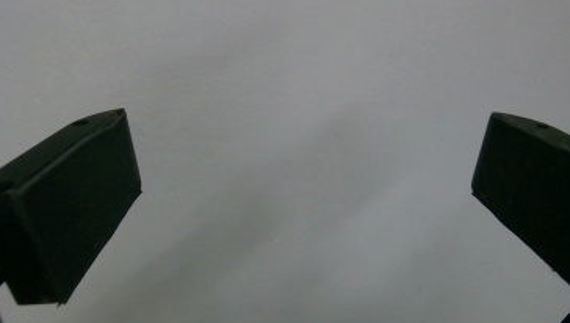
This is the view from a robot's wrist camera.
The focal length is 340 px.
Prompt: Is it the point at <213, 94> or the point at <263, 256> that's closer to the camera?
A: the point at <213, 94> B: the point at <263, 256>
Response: B

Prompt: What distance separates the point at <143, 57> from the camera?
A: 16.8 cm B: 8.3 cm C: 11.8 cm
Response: A

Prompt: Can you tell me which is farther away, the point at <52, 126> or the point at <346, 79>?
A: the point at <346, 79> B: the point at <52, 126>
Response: A

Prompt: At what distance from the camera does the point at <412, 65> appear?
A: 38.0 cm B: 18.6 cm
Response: B

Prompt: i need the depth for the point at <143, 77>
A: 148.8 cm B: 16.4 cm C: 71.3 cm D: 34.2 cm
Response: B

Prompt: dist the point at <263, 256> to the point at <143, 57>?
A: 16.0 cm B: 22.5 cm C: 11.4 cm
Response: C

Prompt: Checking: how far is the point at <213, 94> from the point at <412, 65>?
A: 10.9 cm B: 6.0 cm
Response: A

